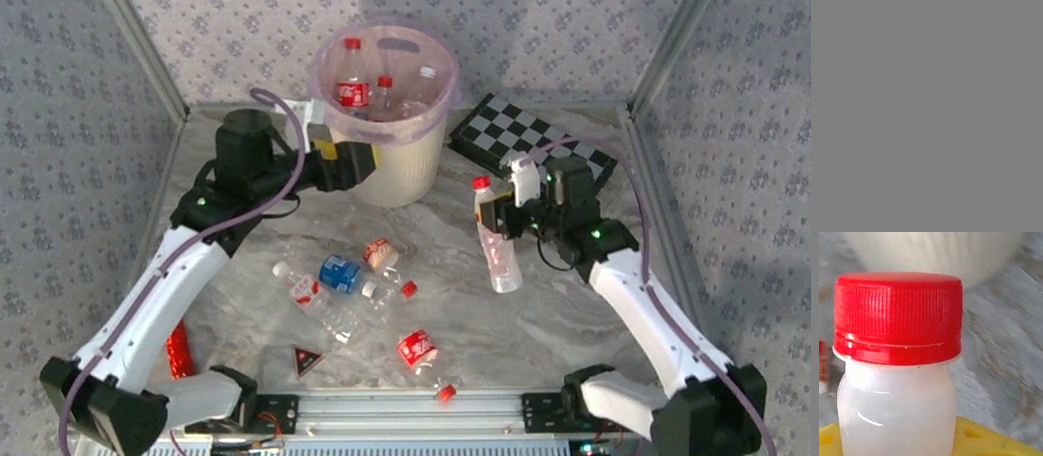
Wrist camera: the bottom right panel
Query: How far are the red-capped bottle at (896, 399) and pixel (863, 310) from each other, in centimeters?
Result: That's roughly 1.9 cm.
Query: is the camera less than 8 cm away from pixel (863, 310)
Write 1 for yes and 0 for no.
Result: 1
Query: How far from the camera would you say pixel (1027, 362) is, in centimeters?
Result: Depth: 32.0 cm.
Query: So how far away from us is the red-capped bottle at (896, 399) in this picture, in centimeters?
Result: Its depth is about 6.6 cm.
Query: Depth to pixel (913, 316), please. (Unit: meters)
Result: Approximately 0.063 m.
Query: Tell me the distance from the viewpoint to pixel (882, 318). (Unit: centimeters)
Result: Somewhere near 6.3 cm.
